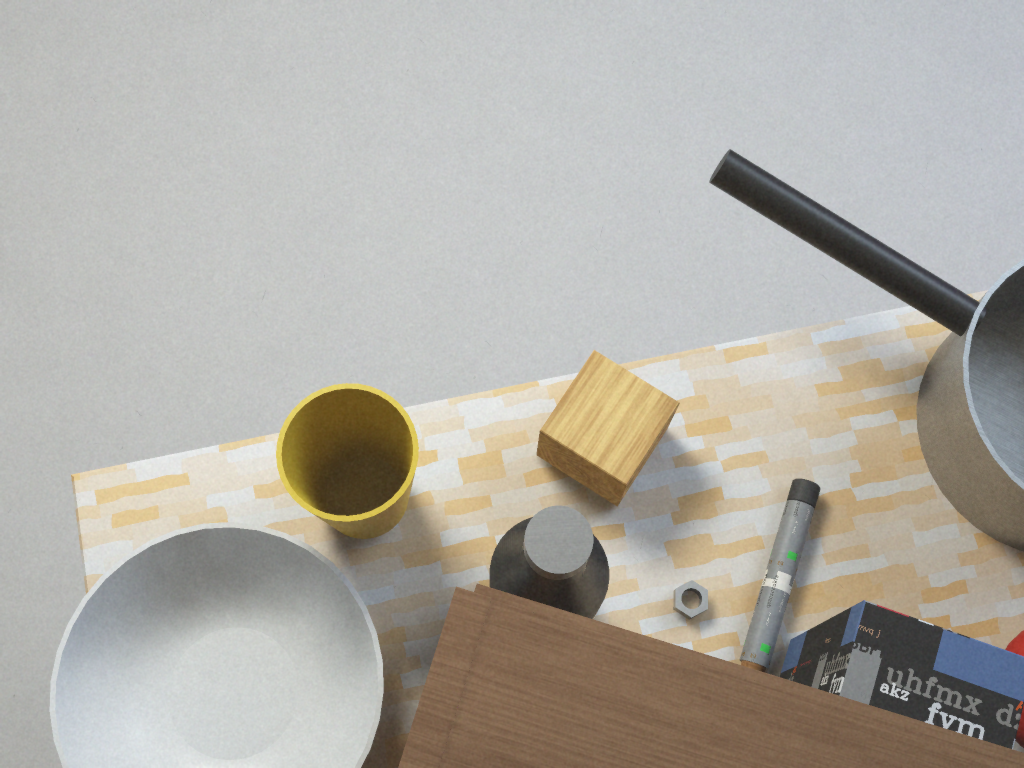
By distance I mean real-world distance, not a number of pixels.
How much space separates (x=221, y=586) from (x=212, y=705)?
6.8 centimetres

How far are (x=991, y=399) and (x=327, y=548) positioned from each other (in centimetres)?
42.1

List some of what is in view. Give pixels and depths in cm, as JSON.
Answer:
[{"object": "marker", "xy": [780, 575], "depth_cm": 80.7}, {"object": "bowl", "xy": [218, 658], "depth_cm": 80.1}]

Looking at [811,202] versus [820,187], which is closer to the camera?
[811,202]

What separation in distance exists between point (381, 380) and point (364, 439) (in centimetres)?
68.6

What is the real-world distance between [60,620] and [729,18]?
1.02 metres

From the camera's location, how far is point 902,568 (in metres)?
0.83

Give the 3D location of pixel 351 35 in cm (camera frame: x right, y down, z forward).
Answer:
(-18.9, -41.1, 161.6)

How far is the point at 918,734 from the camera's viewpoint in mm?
497

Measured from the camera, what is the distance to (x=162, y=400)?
4.860ft

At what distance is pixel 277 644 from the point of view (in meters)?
0.80

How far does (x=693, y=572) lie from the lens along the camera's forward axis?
824 millimetres

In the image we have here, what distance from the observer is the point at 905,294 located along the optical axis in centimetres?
77.7

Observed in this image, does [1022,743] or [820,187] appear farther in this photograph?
[820,187]

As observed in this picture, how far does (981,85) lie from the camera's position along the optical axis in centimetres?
161.2

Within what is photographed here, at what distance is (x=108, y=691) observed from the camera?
77.8 cm

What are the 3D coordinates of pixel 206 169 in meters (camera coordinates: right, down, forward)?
(-0.348, -0.244, 1.562)

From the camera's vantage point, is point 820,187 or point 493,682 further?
point 820,187
